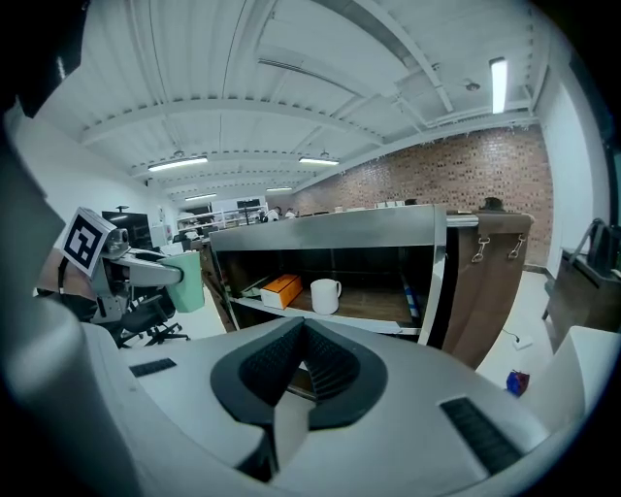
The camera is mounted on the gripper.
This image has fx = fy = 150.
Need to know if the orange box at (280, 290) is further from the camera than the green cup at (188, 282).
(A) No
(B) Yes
(B) Yes
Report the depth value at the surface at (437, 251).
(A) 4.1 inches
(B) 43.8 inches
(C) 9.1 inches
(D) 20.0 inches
(C) 9.1 inches
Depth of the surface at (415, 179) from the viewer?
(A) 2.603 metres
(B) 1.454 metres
(A) 2.603 metres
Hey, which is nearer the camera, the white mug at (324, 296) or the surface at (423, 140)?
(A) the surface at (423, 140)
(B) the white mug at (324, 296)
(B) the white mug at (324, 296)
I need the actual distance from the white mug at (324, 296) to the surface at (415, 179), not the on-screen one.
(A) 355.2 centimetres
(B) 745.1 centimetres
(A) 355.2 centimetres
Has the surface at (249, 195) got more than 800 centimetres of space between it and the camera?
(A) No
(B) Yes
(A) No
